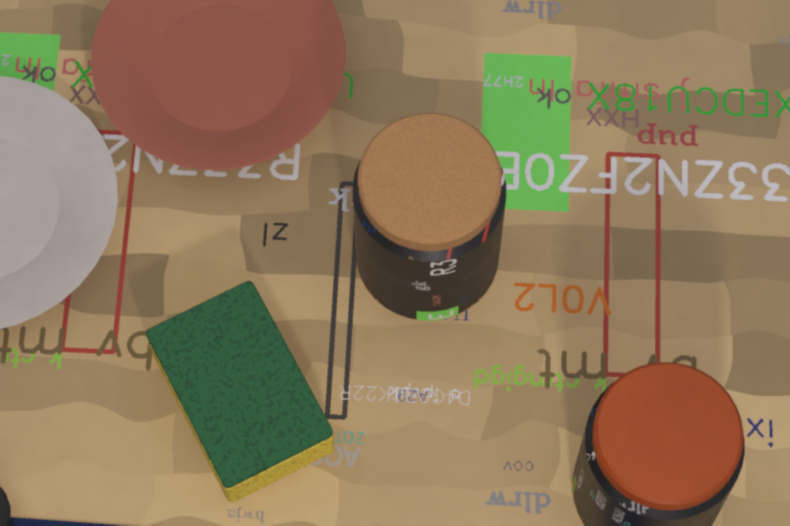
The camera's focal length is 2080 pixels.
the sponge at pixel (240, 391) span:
0.1 m
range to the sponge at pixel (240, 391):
1.2 m
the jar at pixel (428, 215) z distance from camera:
1.2 m
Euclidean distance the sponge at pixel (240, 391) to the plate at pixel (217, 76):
0.2 m
